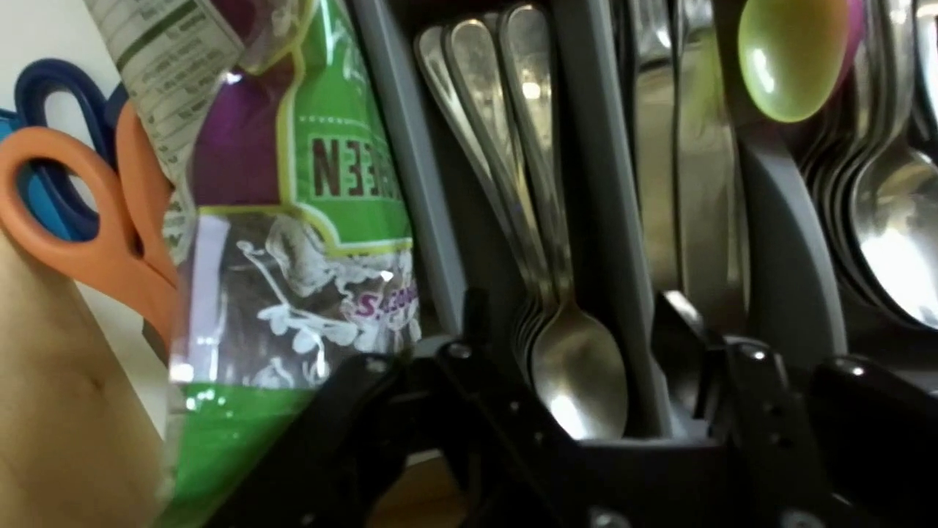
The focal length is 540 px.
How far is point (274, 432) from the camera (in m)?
0.11
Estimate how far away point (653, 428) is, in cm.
19.7
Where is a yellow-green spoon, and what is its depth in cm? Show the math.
Location: (791, 63)
Endpoints: (739, 61), (851, 61)
Span in the image = 851 - 739 = 112 px
Physical span ~ 3.5 cm
Depth = focal length * physical span / span in the image = 540 * 3.5 / 112 = 16.9 cm
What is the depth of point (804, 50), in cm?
17.9
